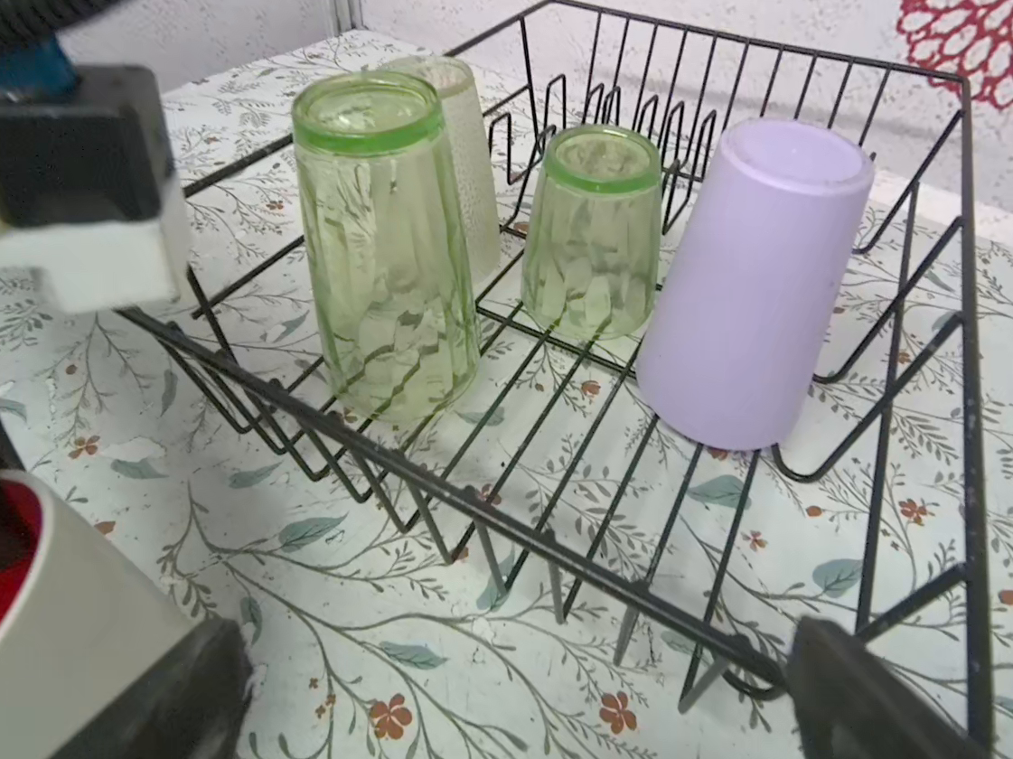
Sliding the camera sideways to get the dish rack at x=686, y=80 out of the shot quickest, which way should it move, right or left?
left
Suppose the lilac tumbler at x=758, y=268 is pushed on its left side, camera view. Does it slide toward the frosted tumbler at x=590, y=268?
no
Which way does the frosted tumbler at x=590, y=268 slide in the picture if it's pulled toward the lilac tumbler at x=758, y=268, right or left?
right
If I flick the dish rack at x=686, y=80 sideways toward whichever left-or-right border of the image is closest, does it go right or left?
right
